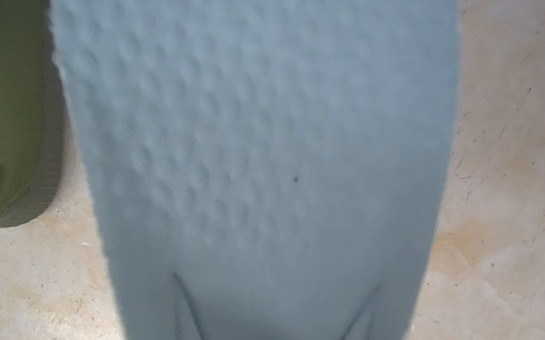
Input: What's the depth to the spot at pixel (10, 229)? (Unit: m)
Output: 0.265 metres.
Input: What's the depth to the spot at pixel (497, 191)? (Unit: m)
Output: 0.243 metres.
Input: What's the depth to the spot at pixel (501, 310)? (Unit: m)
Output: 0.239 metres.
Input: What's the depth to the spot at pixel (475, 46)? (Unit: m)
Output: 0.247 metres.
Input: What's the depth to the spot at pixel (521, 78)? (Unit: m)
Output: 0.245 metres.
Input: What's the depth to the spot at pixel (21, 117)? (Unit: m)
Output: 0.215 metres.
